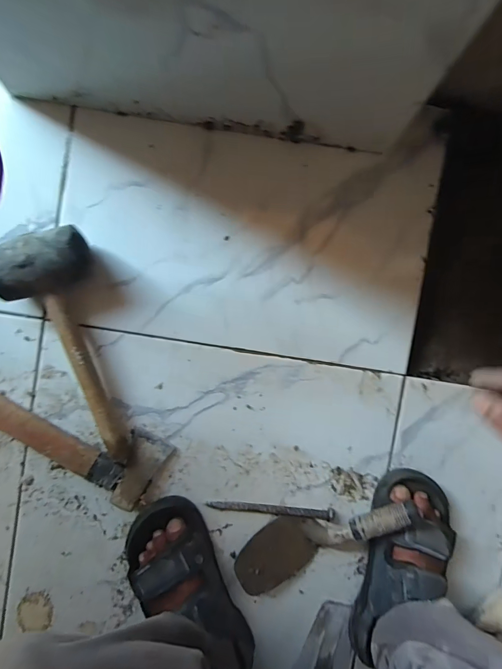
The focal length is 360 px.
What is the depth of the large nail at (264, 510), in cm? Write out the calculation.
Edge pixels: (205, 505), (335, 515)
True span ≈ 18.1 cm
Span in pixels = √((335 - 205)² + (515 - 505)²) = 130 px
Depth = focal length · true span / span in pixels = 360 · 18.1 / 130 = 50.1 cm
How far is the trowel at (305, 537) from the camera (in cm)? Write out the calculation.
Edge pixels: (239, 583), (412, 502)
True span ≈ 25.6 cm
Span in pixels = √((412 - 239)² + (583 - 502)²) = 191 px
Depth = focal length · true span / span in pixels = 360 · 25.6 / 191 = 48.3 cm
